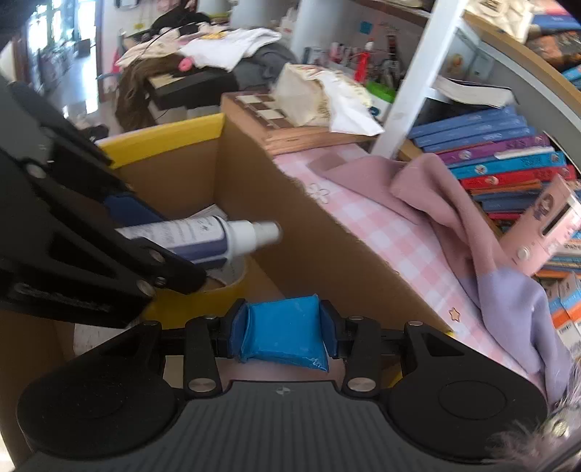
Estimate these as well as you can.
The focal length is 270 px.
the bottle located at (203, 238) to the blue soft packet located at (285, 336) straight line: 7 cm
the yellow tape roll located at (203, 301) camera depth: 16 cm
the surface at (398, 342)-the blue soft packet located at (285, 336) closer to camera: the surface at (398, 342)
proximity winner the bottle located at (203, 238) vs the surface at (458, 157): the bottle located at (203, 238)
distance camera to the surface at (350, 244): 16 cm
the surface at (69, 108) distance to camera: 162 cm
